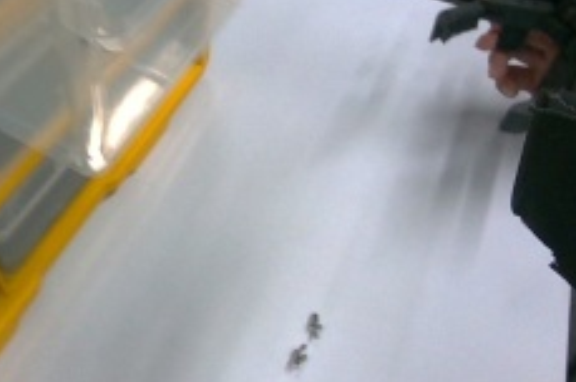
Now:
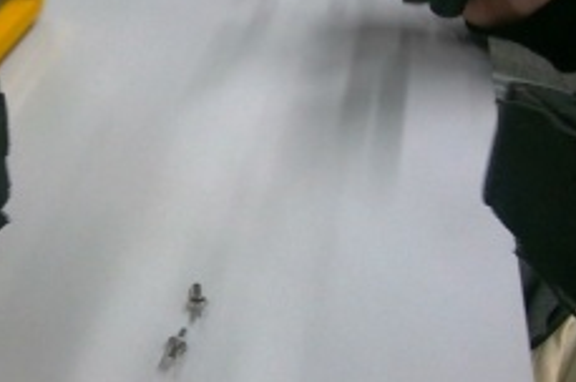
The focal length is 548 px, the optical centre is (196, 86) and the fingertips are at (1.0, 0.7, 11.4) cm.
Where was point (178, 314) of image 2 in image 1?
[300, 333]
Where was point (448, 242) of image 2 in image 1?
[511, 312]
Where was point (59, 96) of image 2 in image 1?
[215, 148]
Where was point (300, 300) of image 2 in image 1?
[391, 338]
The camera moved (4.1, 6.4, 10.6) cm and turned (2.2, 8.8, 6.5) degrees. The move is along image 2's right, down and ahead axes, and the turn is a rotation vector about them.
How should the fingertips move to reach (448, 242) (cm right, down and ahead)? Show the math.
Match in image 1: (511, 312)
Lens distortion: small
With the camera's turn undone = (511, 312) rotated by (-2.2, -8.8, -6.5) degrees = (434, 288)
Parallax in y = 288 - 242 = 46 px
Pixels from centre = 288 - 86 = 202 px
Depth = (focal length * move down - pixels from centre * move ahead) / parallax = (548 * 6.4 - 202 * 10.6) / 46 = (3507.2 - 2141.2) / 46 = 1366 / 46 = 29.7 cm
Right of the camera: about 13.8 cm
Down from the camera: about 8.6 cm
Offset = (right, down, depth) - fingertips = (13.8, 8.6, 29.7) - (1.0, 0.7, 11.4) = (12.8, 7.9, 18.3) cm
If I closed now, would that point be between the fingertips? no
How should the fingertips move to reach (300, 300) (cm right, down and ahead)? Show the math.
Match in image 1: (391, 338)
Lens distortion: small
With the camera's turn undone = (391, 338) rotated by (-2.2, -8.8, -6.5) degrees = (330, 333)
Parallax in y = 333 - 300 = 33 px
Pixels from centre = 333 - 86 = 247 px
Depth = (focal length * move down - pixels from centre * move ahead) / parallax = (548 * 6.4 - 247 * 10.6) / 33 = (3507.2 - 2618.2) / 33 = 889 / 33 = 26.9 cm
Right of the camera = (x - centre x) * depth / focal length = (300 - 196) * 26.9 / 548 = 5.1 cm
Down from the camera = (y - centre y) * depth / focal length = (300 - 86) * 26.9 / 548 = 10.5 cm
Offset = (right, down, depth) - fingertips = (5.1, 10.5, 26.9) - (1.0, 0.7, 11.4) = (4.1, 9.8, 15.5) cm
If I closed now, would that point be between the fingertips? no
